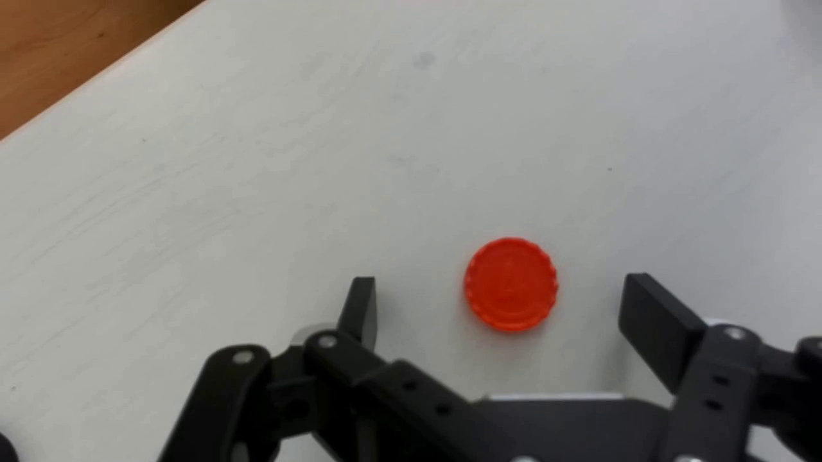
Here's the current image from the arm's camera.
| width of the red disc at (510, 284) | 33 millimeters |
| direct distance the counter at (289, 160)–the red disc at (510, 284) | 88 millimeters |
